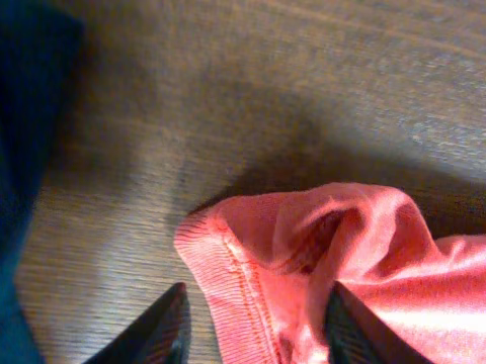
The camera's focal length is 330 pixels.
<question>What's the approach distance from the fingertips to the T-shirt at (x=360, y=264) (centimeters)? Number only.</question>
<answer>1.4</answer>
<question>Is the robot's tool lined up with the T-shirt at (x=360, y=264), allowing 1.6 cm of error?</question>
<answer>No</answer>
